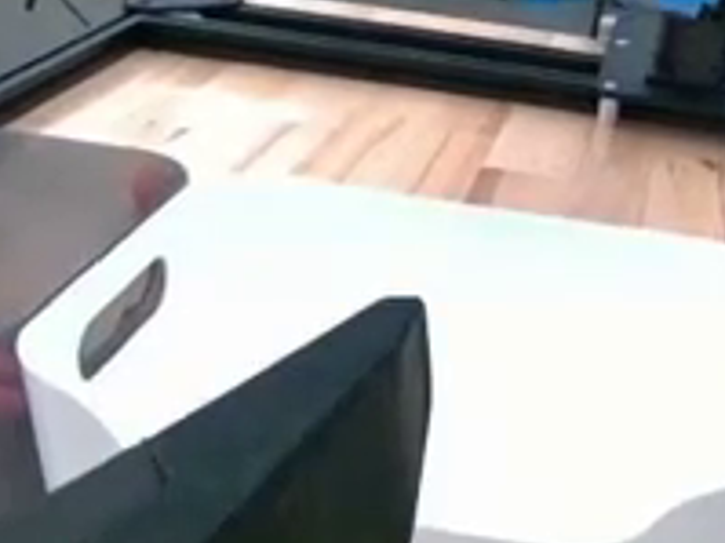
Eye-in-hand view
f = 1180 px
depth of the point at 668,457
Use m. Along the camera's viewing axis, the point at 668,457 is 0.387 m out.
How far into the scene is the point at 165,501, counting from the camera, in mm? Relative to the camera, the point at 165,501 sits at a depth of 72 mm.
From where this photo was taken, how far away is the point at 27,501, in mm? The distance between the lens and the point at 27,501 is 343 mm.
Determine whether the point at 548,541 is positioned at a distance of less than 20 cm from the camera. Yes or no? no
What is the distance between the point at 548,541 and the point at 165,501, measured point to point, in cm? In the real scene, the point at 548,541 and the point at 165,501 are separated by 22.4 cm, point to point.
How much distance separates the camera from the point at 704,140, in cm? The point at 704,140 appears at a camera distance of 74.1 cm.
